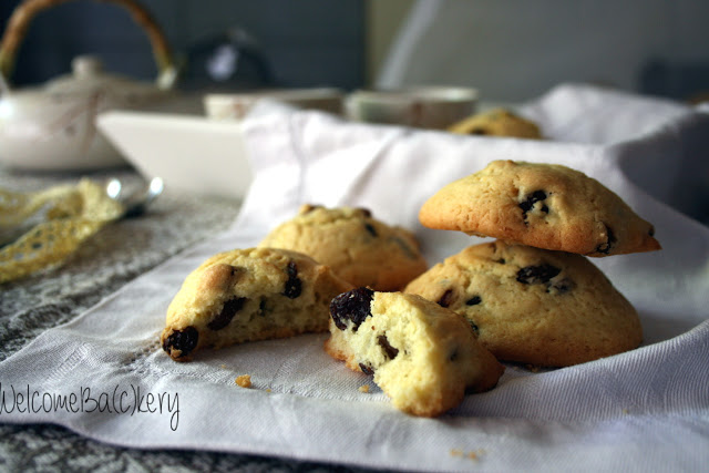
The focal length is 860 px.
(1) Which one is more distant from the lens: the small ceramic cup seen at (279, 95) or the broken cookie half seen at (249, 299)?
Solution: small ceramic cup
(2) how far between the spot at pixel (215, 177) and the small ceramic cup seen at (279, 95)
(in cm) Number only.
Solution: 5.1
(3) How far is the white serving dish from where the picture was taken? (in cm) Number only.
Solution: 41.4
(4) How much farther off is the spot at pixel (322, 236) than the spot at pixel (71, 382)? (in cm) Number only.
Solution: 5.9
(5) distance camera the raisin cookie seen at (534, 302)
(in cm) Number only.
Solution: 26.1
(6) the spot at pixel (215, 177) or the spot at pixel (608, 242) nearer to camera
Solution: spot at pixel (608, 242)
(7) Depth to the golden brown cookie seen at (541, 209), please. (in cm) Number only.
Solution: 25.7
